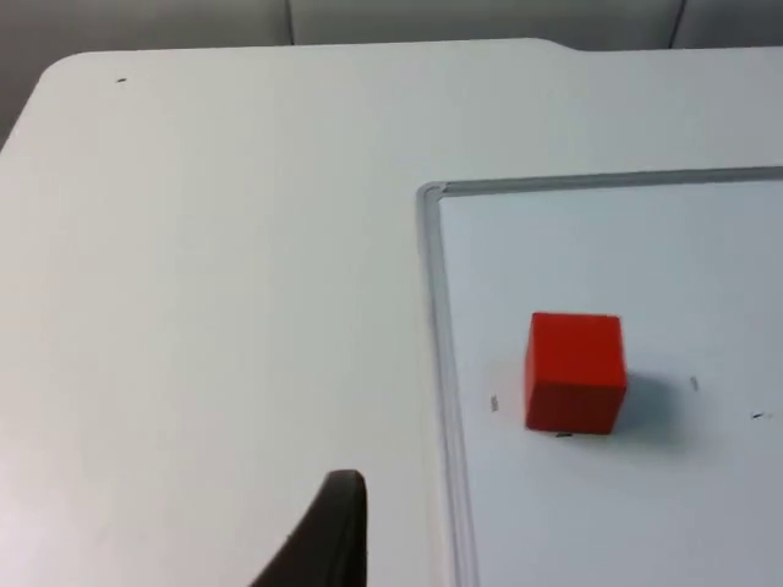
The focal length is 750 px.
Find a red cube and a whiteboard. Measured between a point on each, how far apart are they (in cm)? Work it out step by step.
Red cube: at (575, 363), depth ≈ 40.7 cm
Whiteboard: at (669, 500), depth ≈ 41.0 cm
Offset in the image plane ≈ 9.0 cm
Depth offset = 41.0 - 40.7 = 0.3 cm
Straight-line distance = sqrt(offset in the image plane^2 + depth offset^2) = sqrt(9.0^2 + 0.3^2) = 9.0 cm
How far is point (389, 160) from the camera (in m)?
0.62
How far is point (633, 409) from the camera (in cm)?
44.9
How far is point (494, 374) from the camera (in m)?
0.47
